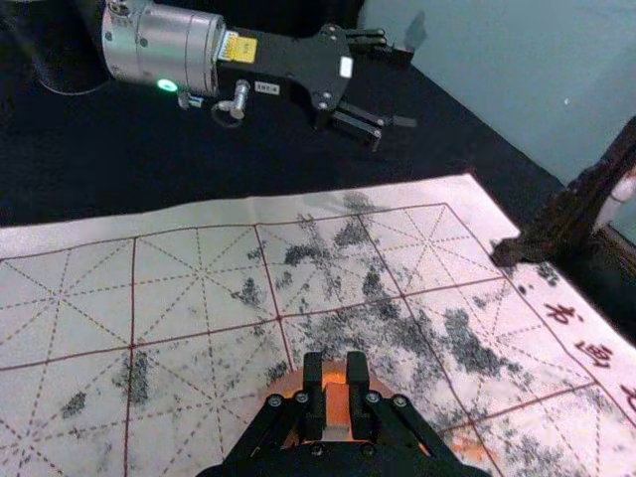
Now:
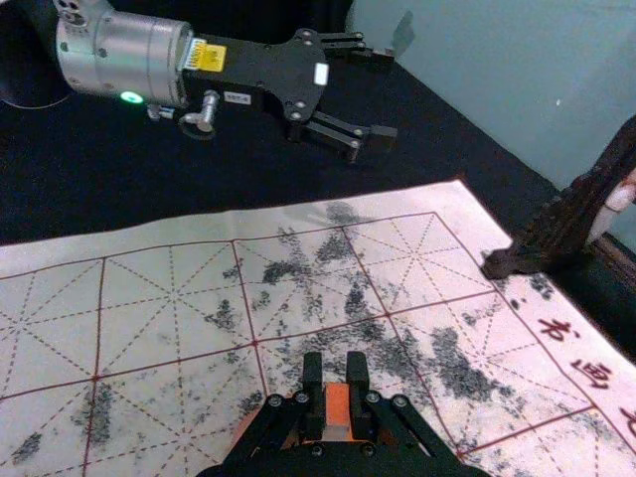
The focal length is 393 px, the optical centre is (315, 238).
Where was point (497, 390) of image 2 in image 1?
[505, 366]
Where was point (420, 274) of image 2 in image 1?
[433, 260]
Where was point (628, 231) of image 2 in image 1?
[631, 221]
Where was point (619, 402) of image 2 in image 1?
[620, 380]
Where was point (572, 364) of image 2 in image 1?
[576, 345]
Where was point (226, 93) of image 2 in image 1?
[256, 83]
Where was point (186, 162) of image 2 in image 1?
[208, 151]
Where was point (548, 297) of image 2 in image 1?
[553, 284]
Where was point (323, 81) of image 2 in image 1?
[348, 74]
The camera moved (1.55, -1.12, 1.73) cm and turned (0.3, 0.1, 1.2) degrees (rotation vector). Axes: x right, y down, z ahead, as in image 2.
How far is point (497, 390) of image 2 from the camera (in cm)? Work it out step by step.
Same point in image 1: (505, 366)
Lens distortion: small
Corrected for the turn = (505, 366) rotated by (-0.3, -0.1, -1.2) degrees = (507, 364)
Disparity in y = 364 − 390 = -26 px
Pixels from centre = 364 − 238 = 126 px
Depth = (focal length × move down − pixels from centre × move ahead) / disparity = (393 × (-1.12) − 126 × 1.73) / (-26) = (-440.16 − 217.98) / (-26) = -658.14 / (-26) = 25.3 cm
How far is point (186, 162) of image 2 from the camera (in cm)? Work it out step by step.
Same point in image 1: (208, 151)
Lens distortion: small
Corrected for the turn = (208, 151) rotated by (-0.3, -0.1, -1.2) degrees = (206, 155)
Disparity in x = 206 − 186 = 20 px
Pixels from centre = 206 − 315 = -109 px
Depth = (focal length × move right − pixels from centre × move ahead) / disparity = (393 × 1.55 − (-109) × 1.73) / 20 = (609.15 − (-188.57)) / 20 = 797.72 / 20 = 39.9 cm
